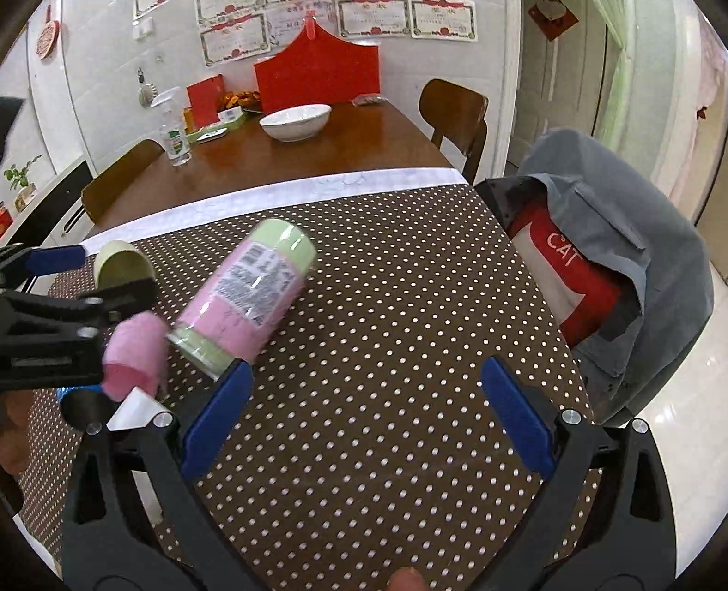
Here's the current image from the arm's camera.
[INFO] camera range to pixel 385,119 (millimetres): 621
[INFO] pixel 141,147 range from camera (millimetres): 692
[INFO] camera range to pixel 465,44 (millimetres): 763
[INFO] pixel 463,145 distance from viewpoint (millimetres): 640
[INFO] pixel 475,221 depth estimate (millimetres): 316
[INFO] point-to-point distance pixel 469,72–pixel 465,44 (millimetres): 134
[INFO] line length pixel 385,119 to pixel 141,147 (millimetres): 875
